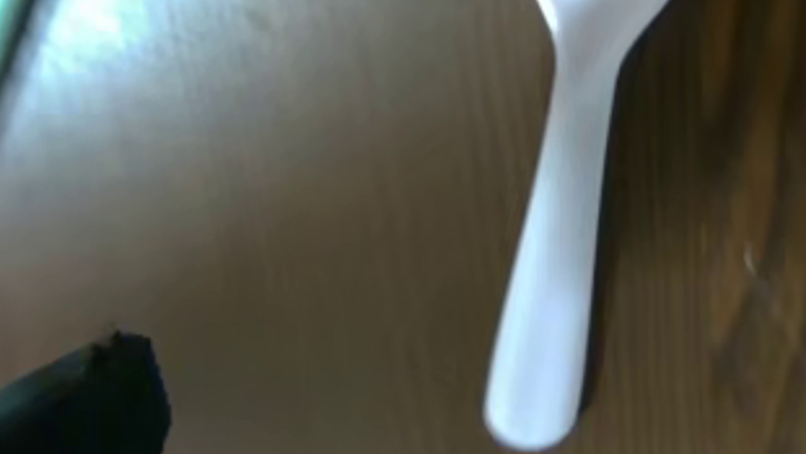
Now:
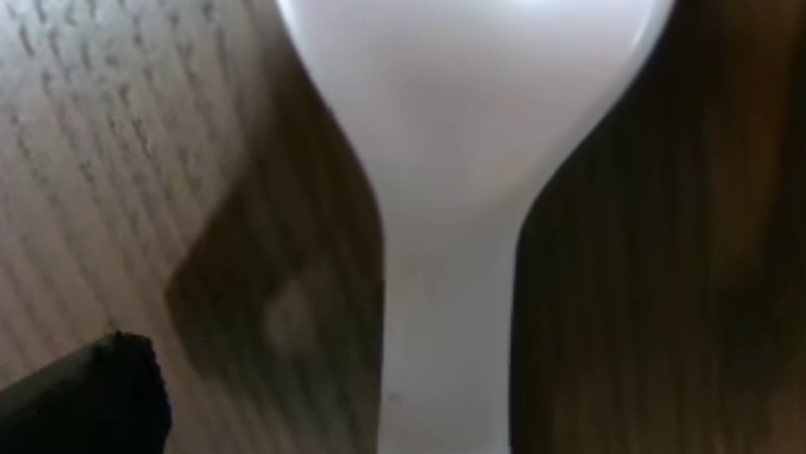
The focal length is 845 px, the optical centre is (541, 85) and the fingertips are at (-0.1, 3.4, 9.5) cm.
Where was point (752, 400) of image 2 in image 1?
[722, 198]
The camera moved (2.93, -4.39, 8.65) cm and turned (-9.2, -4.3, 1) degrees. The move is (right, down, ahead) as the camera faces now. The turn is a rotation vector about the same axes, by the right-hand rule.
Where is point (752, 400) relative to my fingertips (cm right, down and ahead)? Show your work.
Match in image 1: (722, 198)
Lens distortion: small
Without the rotation = (722, 198) rotated by (9.2, 4.3, -1) degrees = (789, 59)
Parallax in y = 59 − 400 = -341 px
Pixels from centre = 59 − 85 = -26 px
Depth = (focal length × move down − pixels from centre × move ahead) ÷ parallax = (845 × (-4.39) − (-26) × 8.65) ÷ (-341) = (-3709.55 − (-224.9)) ÷ (-341) = -3484.65 ÷ (-341) = 10.2 cm
Right of the camera = (x − centre x) × depth ÷ focal length = (752 − 541) × 10.2 ÷ 845 = 2.5 cm
Down from the camera = (y − centre y) × depth ÷ focal length = (400 − 85) × 10.2 ÷ 845 = 3.8 cm
Offset = (right, down, depth) − fingertips = (2.5, 3.8, 10.2) − (-0.1, 3.4, 9.5) = (2.6, 0.4, 0.7) cm
Would the fingertips close on that exact spot? maybe
